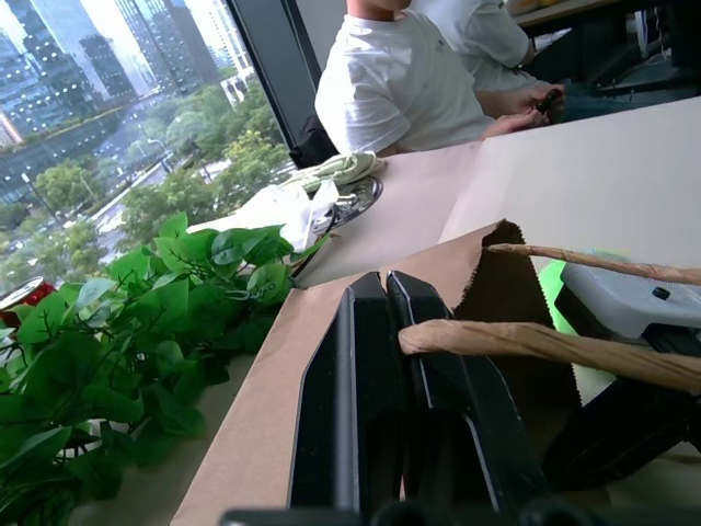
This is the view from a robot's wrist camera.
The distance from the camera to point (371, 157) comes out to 29.4in.
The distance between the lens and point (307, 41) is 41.2in.
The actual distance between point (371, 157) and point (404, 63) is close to 12.0in.
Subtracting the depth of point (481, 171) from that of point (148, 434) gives -9.9in.
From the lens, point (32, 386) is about 12.3in away.
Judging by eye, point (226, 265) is 16.6in from the camera.
